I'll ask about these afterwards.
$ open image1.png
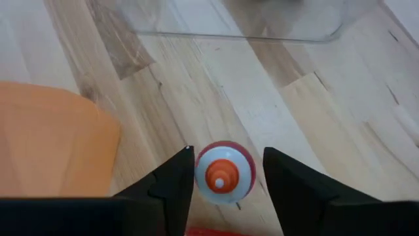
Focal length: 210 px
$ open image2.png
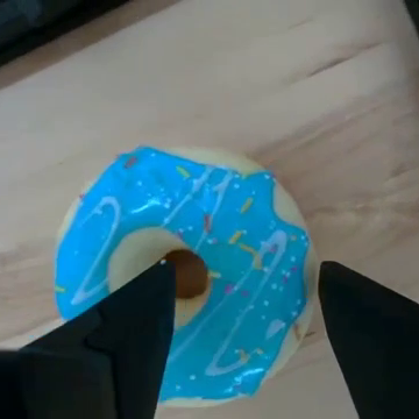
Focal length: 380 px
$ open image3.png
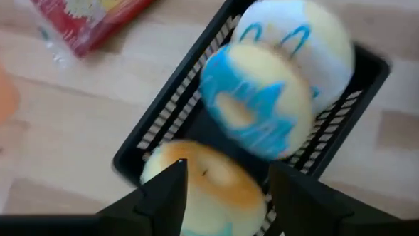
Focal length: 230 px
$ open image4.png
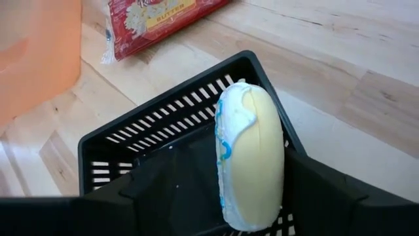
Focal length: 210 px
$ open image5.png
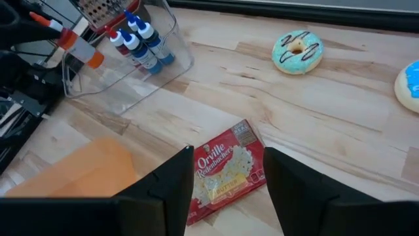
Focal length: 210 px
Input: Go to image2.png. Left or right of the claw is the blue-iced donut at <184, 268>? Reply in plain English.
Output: For the blue-iced donut at <184, 268>, it's left.
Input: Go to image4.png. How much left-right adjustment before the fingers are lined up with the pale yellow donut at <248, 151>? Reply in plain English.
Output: 0.5 centimeters to the right, approximately.
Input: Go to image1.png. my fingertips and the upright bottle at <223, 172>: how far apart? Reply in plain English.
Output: Approximately 1.3 centimeters.
